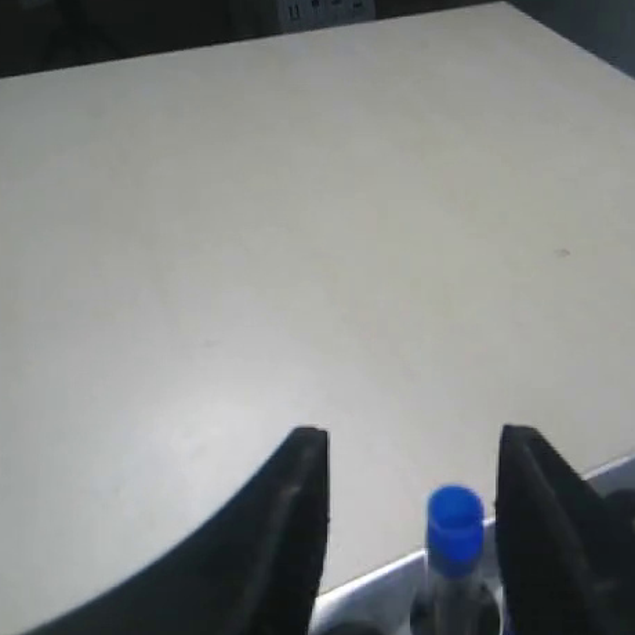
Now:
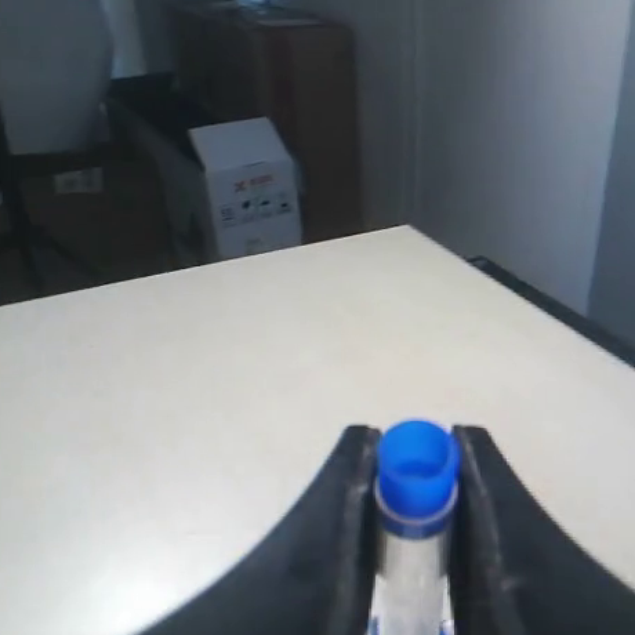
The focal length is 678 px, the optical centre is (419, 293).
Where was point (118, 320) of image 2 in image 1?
[152, 95]
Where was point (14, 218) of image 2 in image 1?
[65, 11]
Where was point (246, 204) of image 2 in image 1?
[314, 3]
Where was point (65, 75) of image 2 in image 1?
out of view
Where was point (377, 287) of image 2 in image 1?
[465, 70]
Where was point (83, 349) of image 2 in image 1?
[110, 125]
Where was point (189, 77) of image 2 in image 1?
out of view
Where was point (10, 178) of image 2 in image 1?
out of view
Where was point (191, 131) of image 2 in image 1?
out of view
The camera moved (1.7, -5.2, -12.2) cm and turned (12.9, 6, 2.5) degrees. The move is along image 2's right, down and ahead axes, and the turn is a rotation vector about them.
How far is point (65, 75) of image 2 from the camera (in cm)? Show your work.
Match in image 1: out of view, so can't triangulate
Estimated depth ≈ 162.5 cm
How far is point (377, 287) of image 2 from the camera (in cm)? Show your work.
Match in image 1: (465, 70)
Lens distortion: small
With the camera's turn undone = (465, 70) rotated by (-12.9, -6, -2.5) degrees = (387, 230)
Parallax in y = 230 - 287 = -57 px
Pixels from centre = 230 - 293 = -63 px
Depth = (focal length * move down - pixels from centre * move ahead) / parallax = (678 * (-5.2) - (-63) * (-12.2)) / (-57) = (-3525.6 - 768.6) / (-57) = -4294.2 / (-57) = 75.3 cm
